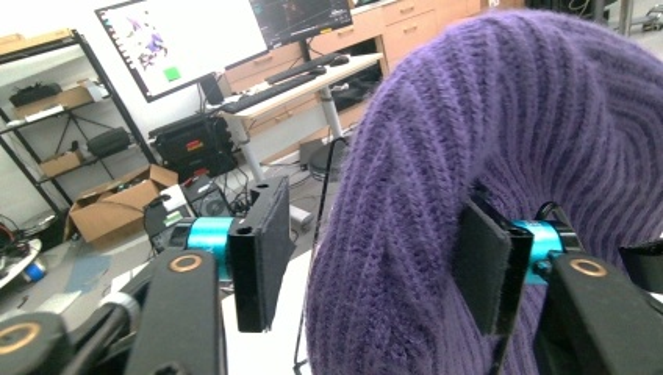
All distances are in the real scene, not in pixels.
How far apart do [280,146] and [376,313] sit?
1.868 meters

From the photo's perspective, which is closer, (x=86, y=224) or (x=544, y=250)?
(x=544, y=250)

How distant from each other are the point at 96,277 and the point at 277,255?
2.262 meters

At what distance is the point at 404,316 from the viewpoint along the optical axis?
0.350ft

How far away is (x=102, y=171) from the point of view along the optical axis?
2735 mm

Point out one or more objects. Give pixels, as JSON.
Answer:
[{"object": "hat", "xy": [483, 117]}]

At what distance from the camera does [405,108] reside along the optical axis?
105 millimetres

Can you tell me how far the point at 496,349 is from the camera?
102mm

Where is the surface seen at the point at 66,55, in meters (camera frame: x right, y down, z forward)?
(-1.918, -0.951, 2.441)

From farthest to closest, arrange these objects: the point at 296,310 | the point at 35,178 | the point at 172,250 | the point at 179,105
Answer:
the point at 179,105 → the point at 35,178 → the point at 296,310 → the point at 172,250

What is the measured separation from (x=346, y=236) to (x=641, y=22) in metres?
4.088

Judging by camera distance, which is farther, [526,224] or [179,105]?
[179,105]

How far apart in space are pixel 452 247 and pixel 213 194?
1.587m

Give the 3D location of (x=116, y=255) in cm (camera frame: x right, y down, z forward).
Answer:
(-130.8, 42.5, 205.7)

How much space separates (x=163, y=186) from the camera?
7.384ft

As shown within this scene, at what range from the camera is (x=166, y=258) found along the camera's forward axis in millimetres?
70

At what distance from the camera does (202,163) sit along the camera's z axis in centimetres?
268.3

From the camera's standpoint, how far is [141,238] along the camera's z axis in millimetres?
2165
